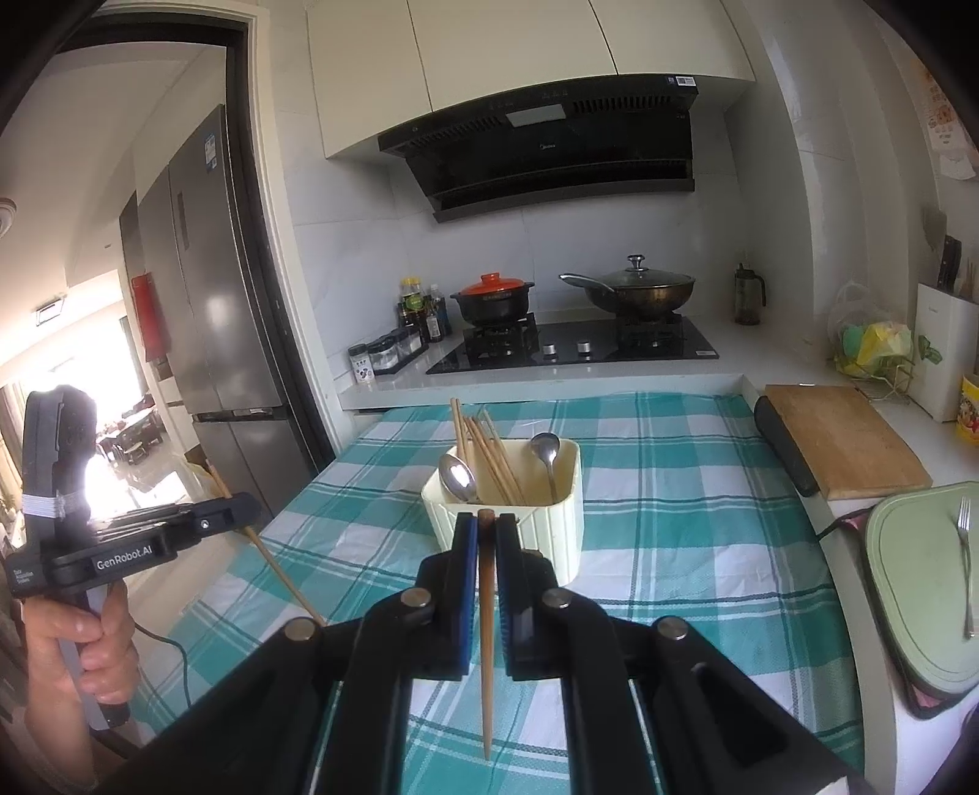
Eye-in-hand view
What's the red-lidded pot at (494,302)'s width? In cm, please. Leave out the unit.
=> 20.4
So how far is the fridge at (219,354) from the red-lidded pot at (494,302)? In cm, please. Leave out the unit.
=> 95.8
